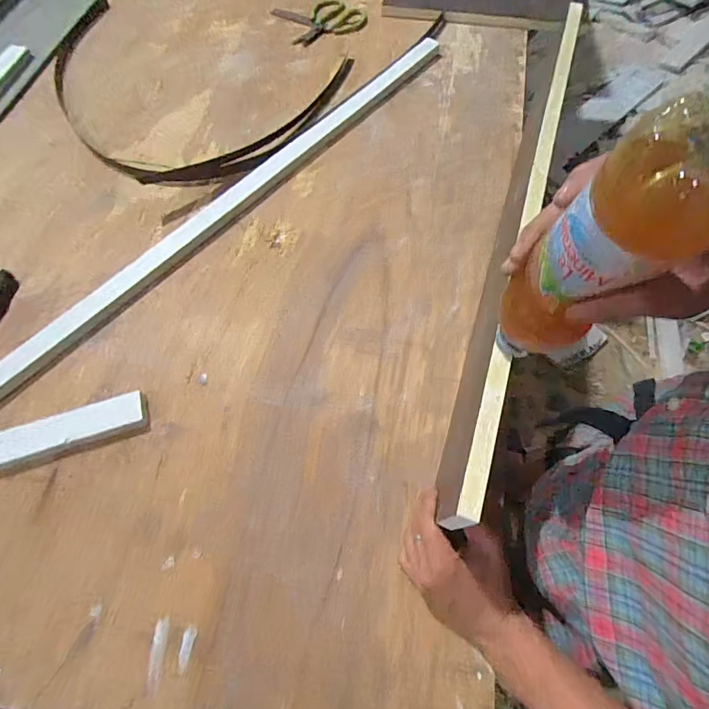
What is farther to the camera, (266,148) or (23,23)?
(23,23)

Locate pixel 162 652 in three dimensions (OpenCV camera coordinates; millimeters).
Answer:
(-187, 291, 445)

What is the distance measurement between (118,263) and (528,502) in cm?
65.6

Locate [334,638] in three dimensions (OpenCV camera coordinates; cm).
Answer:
(-2.0, 28.2, 44.8)

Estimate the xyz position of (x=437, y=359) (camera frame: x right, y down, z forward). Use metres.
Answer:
(0.108, 0.005, 0.572)

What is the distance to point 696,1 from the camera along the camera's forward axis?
1.860 m

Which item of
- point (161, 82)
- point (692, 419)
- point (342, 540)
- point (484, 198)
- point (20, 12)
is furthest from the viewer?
point (20, 12)

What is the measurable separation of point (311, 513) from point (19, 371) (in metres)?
0.410

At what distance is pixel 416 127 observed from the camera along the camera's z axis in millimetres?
746

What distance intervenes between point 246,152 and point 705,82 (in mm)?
2070

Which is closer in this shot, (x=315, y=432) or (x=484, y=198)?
(x=315, y=432)

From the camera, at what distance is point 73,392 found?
56.2cm

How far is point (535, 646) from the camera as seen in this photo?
1.229 feet

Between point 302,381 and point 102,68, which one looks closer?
point 302,381

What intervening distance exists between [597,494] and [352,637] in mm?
275

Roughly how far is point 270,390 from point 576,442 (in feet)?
1.250

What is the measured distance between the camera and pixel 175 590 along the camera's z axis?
0.469 metres

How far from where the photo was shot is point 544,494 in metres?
0.531

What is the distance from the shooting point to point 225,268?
2.116 ft

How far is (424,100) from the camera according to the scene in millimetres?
769

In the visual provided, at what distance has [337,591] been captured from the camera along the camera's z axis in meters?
0.464

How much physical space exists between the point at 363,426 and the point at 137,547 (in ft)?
0.907

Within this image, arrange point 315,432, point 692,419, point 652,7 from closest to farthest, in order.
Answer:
1. point 692,419
2. point 315,432
3. point 652,7
